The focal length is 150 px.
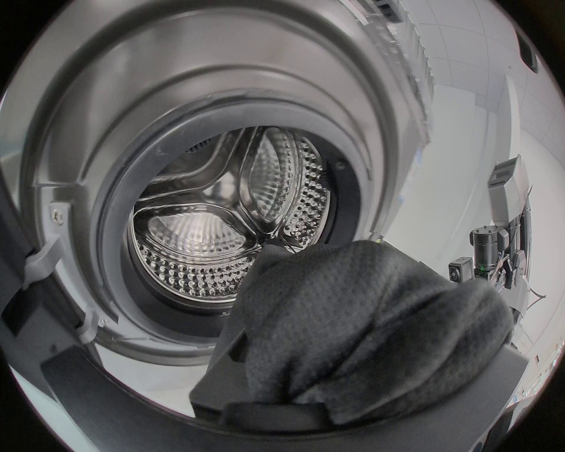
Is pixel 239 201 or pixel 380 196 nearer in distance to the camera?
pixel 380 196

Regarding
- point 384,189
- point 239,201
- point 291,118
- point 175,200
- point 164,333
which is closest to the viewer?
point 291,118

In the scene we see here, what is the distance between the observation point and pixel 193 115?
0.198ft

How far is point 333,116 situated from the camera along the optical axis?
106 millimetres

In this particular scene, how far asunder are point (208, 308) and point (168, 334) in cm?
9.6

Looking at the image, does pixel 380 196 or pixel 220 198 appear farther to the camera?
pixel 220 198

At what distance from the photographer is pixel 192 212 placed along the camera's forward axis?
362 millimetres

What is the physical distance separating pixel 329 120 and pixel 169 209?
397 mm

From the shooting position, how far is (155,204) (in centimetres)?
30.6

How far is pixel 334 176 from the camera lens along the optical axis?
19.1 cm

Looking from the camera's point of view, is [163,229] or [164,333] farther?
[163,229]

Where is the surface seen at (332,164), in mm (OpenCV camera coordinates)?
(59, -72, 168)

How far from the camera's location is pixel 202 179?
1.064 ft

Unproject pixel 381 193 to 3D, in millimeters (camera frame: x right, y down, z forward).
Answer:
(159, -52, 216)

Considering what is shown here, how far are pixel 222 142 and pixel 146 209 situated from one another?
0.818 feet

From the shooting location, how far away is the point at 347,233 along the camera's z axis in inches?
9.32

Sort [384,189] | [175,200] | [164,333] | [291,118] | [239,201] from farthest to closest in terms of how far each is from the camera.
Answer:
[239,201] → [175,200] → [384,189] → [164,333] → [291,118]

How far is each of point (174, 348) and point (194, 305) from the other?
2.93 inches

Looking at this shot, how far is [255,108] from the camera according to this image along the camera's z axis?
7.4 centimetres

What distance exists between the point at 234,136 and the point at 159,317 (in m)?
0.37

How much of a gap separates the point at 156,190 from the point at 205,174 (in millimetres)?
127

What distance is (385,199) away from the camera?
0.23 metres

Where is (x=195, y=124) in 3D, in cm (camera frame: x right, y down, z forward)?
(-4.5, -5.2, 6.3)
